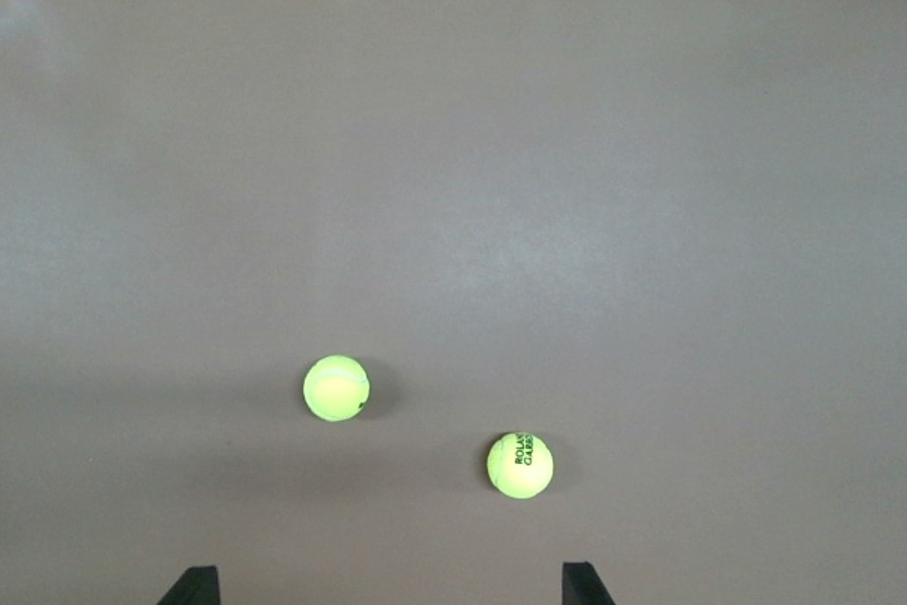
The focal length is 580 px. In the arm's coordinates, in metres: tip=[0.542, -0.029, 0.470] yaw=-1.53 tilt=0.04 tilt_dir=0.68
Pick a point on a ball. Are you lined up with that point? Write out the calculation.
Ball: at (518, 461)
Going straight down, the gripper lands at: (427, 380)
Offset right in the image ~ 0.093 m
Offset up in the image ~ -0.077 m
Image right, in the arm's axes = (cos(yaw), sin(yaw)) = (cos(-1.53), sin(-1.53)) = (0.041, -0.999)
Image up, in the arm's axes = (-sin(yaw), cos(yaw)) = (0.999, 0.041)
Move = offset right * image right + offset up * image up = 0.093 * (0.041, -0.999) + (-0.077) * (0.999, 0.041) = (-0.073, -0.096) m
Goal = tip + move = (0.542, -0.029) + (-0.073, -0.096) = (0.469, -0.125) m
Distance to move = sqrt((-0.073)**2 + (-0.096)**2) = 0.121 m
Lined up (within 0.02 m)? 0.121 >= 0.02, so no
